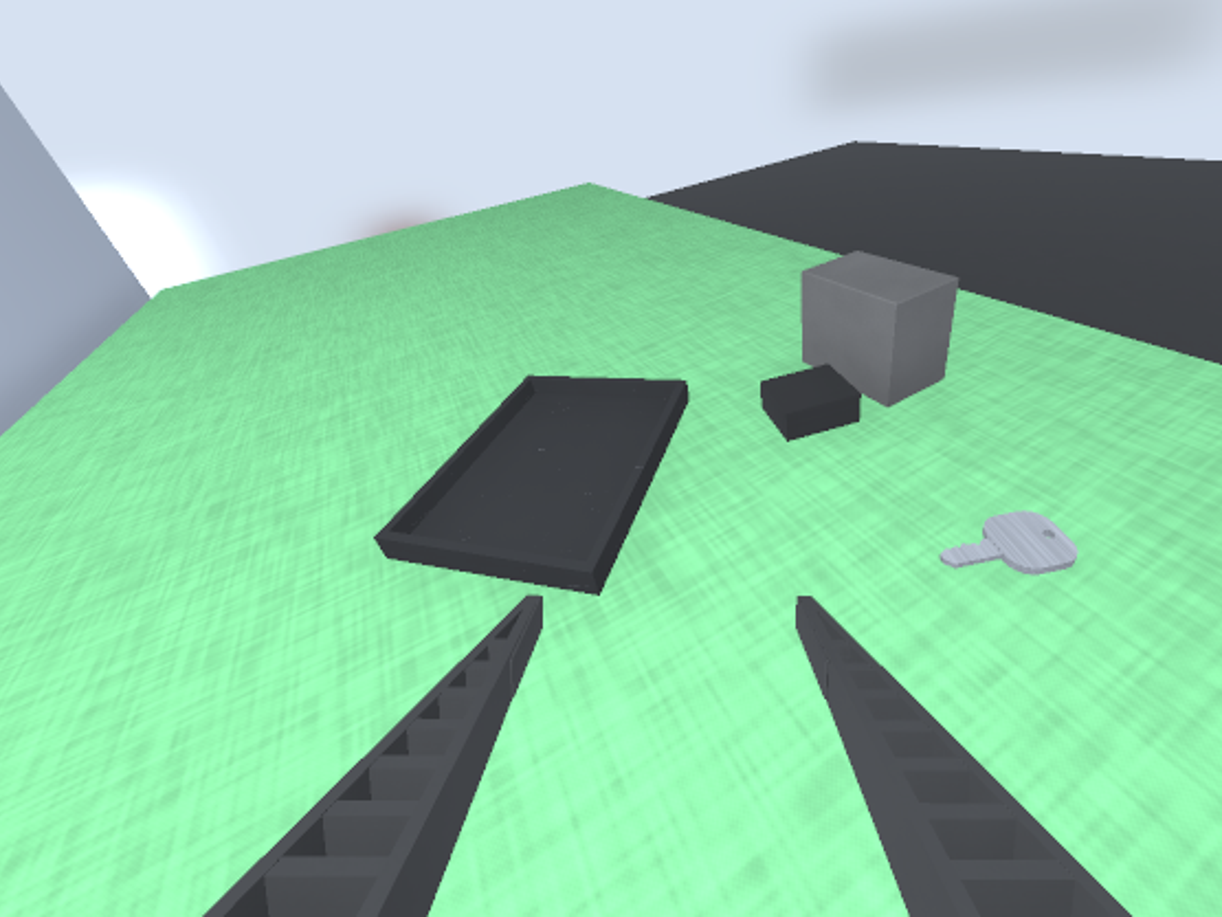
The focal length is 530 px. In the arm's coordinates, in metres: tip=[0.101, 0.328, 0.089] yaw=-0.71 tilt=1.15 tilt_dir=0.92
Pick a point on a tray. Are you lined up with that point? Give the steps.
Tray: at (543, 482)
Where the gripper would land, going straight down: (689, 698)
Offset right in the picture ~ -0.069 m
Offset up in the picture ~ 0.109 m
Picture right, in the arm's axes = (cos(yaw), sin(yaw)) = (cos(-0.71), sin(-0.71)) = (0.758, -0.652)
Picture up, in the arm's axes = (-sin(yaw), cos(yaw)) = (0.652, 0.758)
Move = offset right * picture right + offset up * picture up = -0.069 * (0.758, -0.652) + 0.109 * (0.652, 0.758) = (0.019, 0.128) m
Target = tip + move = (0.101, 0.328) + (0.019, 0.128) = (0.120, 0.456) m
Distance to move = sqrt(0.019**2 + 0.128**2) = 0.129 m
Lined up (within 0.02 m)? 0.129 >= 0.02, so no
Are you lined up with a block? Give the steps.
Block: at (809, 401)
Where the gripper would land, going straight down: (689, 698)
Offset right in the picture ~ 0.067 m
Offset up in the picture ~ 0.132 m
Picture right, in the arm's axes = (cos(yaw), sin(yaw)) = (cos(-0.71), sin(-0.71)) = (0.758, -0.652)
Picture up, in the arm's axes = (-sin(yaw), cos(yaw)) = (0.652, 0.758)
Move = offset right * picture right + offset up * picture up = 0.067 * (0.758, -0.652) + 0.132 * (0.652, 0.758) = (0.137, 0.056) m
Target = tip + move = (0.101, 0.328) + (0.137, 0.056) = (0.238, 0.384) m
Distance to move = sqrt(0.137**2 + 0.056**2) = 0.148 m
Lined up (within 0.02 m)? 0.148 >= 0.02, so no
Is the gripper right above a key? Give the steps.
Key: at (1018, 544)
Where the gripper would land, going straight down: (689, 698)
Offset right in the picture ~ 0.124 m
Offset up in the picture ~ 0.045 m
Picture right, in the arm's axes = (cos(yaw), sin(yaw)) = (cos(-0.71), sin(-0.71)) = (0.758, -0.652)
Picture up, in the arm's axes = (-sin(yaw), cos(yaw)) = (0.652, 0.758)
Move = offset right * picture right + offset up * picture up = 0.124 * (0.758, -0.652) + 0.045 * (0.652, 0.758) = (0.123, -0.047) m
Target = tip + move = (0.101, 0.328) + (0.123, -0.047) = (0.224, 0.281) m
Distance to move = sqrt(0.123**2 + (-0.047)**2) = 0.132 m
Lined up (within 0.02 m)? 0.132 >= 0.02, so no
